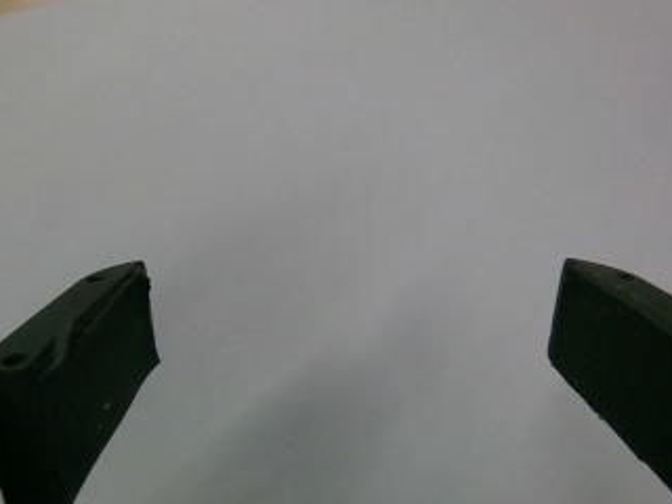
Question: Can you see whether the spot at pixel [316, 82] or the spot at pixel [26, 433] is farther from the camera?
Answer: The spot at pixel [316, 82].

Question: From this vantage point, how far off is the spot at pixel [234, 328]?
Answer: 156 millimetres.

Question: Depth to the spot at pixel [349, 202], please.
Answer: 189 millimetres.

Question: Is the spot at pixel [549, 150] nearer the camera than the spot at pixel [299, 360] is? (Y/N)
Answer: N.

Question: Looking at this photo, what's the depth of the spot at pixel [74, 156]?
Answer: 207 millimetres.

